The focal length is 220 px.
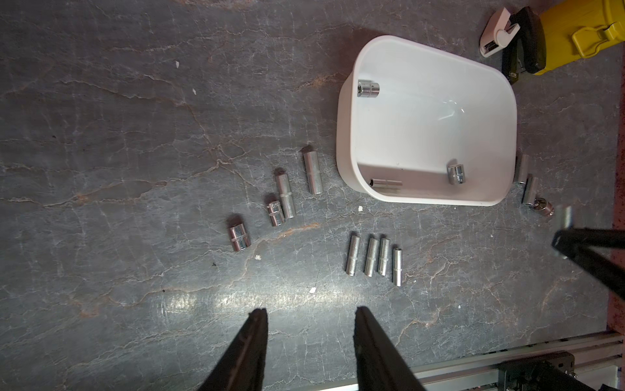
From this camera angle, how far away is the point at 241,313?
248 millimetres

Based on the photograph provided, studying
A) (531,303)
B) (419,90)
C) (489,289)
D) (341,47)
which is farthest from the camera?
(531,303)

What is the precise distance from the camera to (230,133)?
0.244m

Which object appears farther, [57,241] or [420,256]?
[420,256]

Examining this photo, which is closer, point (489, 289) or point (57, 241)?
point (57, 241)

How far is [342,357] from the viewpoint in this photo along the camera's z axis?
0.287 metres

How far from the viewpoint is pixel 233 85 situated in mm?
245

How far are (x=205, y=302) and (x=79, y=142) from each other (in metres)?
0.188

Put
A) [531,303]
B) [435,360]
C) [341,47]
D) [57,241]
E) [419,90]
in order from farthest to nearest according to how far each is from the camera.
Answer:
[531,303], [435,360], [419,90], [341,47], [57,241]

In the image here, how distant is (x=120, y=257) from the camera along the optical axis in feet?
0.698

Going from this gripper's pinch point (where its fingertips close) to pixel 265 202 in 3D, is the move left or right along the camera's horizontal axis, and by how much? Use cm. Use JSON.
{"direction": "left", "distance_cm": 5.2}

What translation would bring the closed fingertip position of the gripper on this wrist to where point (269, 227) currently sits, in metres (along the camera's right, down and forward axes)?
(-0.048, -0.014, 0.162)

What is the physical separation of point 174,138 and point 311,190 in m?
0.155

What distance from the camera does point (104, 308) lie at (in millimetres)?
209

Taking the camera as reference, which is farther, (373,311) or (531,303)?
(531,303)

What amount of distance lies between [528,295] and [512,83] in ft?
1.185

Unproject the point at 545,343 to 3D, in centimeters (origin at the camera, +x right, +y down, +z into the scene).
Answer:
(45.7, 27.2, 42.4)

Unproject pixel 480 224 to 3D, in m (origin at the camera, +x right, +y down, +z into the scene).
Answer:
(0.286, 0.048, 0.366)

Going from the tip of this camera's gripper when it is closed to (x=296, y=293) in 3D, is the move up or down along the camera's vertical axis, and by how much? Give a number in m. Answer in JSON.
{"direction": "down", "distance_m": 0.063}

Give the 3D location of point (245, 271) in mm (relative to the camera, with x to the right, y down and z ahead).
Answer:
(-73, 83, 249)

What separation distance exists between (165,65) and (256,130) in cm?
10.6

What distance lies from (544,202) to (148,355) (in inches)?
24.56

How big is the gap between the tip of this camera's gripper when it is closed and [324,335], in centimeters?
22.0

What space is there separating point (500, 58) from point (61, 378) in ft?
2.276

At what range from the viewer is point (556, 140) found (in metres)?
0.427

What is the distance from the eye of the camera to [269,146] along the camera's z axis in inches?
10.12

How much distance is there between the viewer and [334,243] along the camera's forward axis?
283 mm
